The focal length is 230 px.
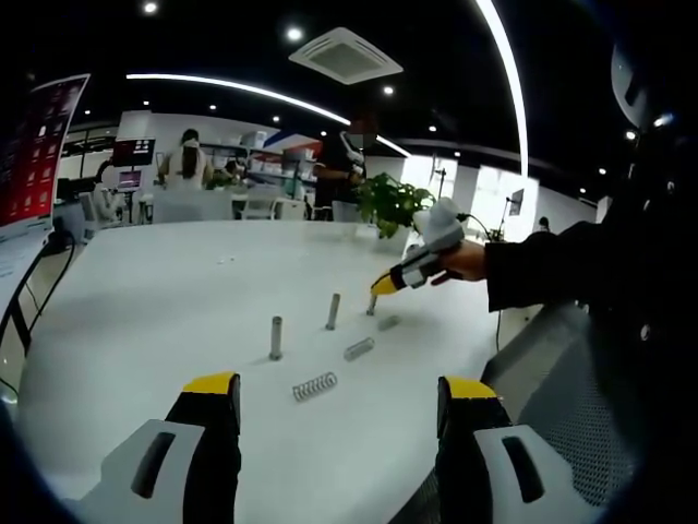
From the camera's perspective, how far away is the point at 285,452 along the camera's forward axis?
14.7 centimetres

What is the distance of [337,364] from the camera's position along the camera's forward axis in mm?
279

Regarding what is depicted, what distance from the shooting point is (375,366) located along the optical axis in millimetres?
285

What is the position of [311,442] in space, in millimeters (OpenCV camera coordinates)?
(-31, 155, 163)

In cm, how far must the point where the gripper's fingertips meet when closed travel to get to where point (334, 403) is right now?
13.1

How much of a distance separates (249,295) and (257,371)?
19.8 centimetres

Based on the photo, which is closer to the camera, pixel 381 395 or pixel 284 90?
pixel 381 395

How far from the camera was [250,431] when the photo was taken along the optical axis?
0.16 meters

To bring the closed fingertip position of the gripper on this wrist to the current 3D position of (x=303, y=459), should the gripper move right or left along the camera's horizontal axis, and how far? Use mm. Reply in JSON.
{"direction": "left", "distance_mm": 39}

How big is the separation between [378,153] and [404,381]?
6285 mm

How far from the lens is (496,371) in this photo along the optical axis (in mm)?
294

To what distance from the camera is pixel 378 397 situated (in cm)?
23.2

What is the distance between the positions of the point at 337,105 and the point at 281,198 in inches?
97.23

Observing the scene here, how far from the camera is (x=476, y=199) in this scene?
4.35 meters

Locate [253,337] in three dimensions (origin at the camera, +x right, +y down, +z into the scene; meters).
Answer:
(-0.127, 0.094, 0.292)

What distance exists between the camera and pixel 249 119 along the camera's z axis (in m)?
3.95

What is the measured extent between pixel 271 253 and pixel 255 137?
495.7cm

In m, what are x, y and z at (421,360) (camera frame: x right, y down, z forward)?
(0.112, 0.133, 0.307)

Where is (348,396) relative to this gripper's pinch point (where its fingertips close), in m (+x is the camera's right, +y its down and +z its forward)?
(0.000, 0.082, 0.112)

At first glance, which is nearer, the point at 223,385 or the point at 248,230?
the point at 223,385

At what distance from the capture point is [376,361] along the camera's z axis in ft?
0.97

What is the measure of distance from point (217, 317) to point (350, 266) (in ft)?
1.40

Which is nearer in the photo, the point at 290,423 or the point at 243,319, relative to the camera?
the point at 290,423

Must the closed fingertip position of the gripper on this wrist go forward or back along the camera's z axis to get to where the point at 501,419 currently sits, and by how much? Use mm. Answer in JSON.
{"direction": "back", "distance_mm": 57}

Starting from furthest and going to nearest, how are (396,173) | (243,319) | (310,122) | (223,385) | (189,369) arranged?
(396,173) → (310,122) → (243,319) → (189,369) → (223,385)

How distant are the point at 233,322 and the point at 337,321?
0.552 feet

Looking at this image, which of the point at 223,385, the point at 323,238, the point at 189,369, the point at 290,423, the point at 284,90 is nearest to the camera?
the point at 223,385
